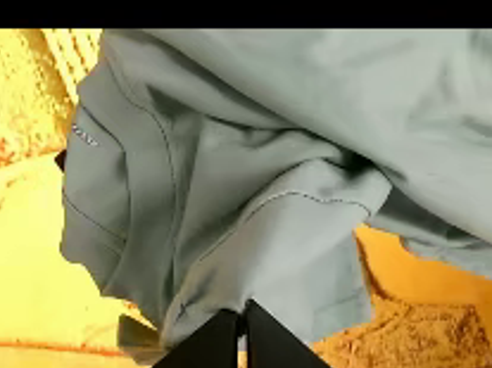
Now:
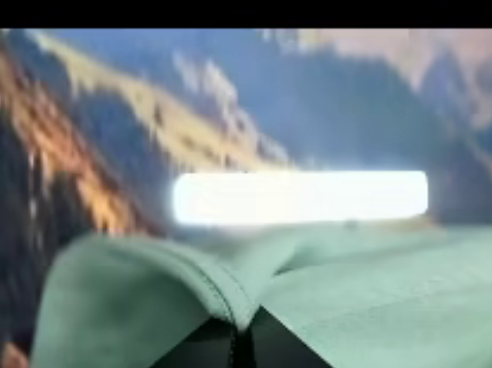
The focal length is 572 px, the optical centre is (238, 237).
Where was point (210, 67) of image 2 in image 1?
out of view
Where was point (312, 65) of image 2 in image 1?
out of view
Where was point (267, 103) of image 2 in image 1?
out of view
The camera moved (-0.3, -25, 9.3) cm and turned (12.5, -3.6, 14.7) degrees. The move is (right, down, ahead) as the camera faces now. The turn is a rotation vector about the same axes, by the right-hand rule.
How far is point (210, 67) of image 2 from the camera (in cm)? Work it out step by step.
In image 1: out of view, so can't triangulate
Depth ≈ 24.5 cm
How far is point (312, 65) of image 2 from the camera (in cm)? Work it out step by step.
In image 1: out of view, so can't triangulate
Depth ≈ 25.4 cm
